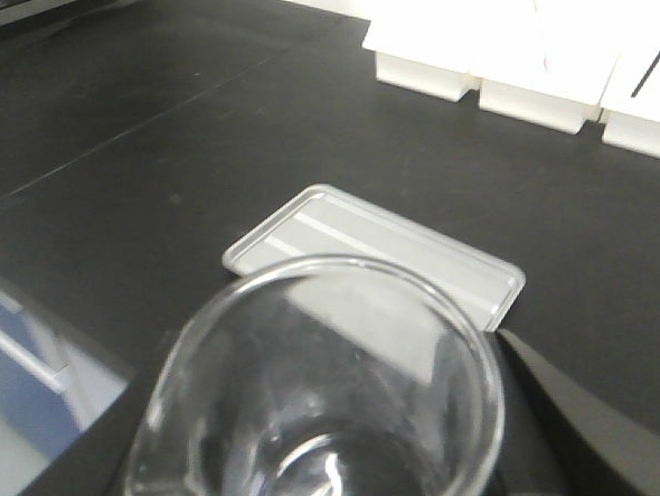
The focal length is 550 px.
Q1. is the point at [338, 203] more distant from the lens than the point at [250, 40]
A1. no

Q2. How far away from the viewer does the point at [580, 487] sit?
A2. 7.9 cm

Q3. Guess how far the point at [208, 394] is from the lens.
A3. 10.6 cm

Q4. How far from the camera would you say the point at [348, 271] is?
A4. 11.7 cm

